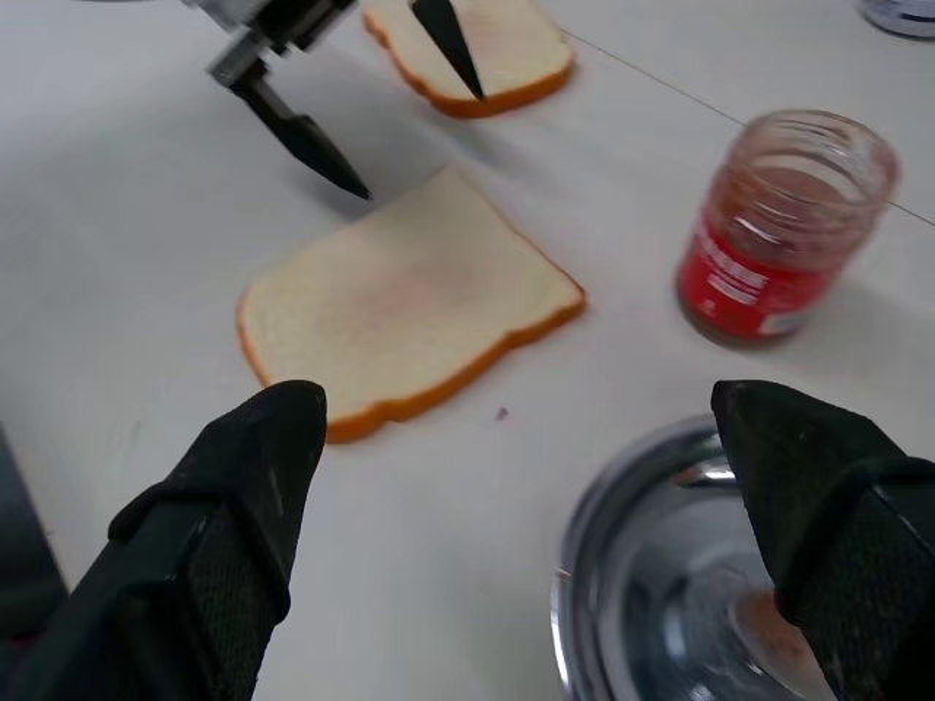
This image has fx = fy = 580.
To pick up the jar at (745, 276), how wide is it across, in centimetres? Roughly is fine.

6 centimetres

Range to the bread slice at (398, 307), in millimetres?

256 millimetres

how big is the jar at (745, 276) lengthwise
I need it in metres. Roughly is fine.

0.09 metres

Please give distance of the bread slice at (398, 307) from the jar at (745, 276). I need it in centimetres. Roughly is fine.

14 centimetres

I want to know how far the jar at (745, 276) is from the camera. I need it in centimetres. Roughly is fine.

22 centimetres

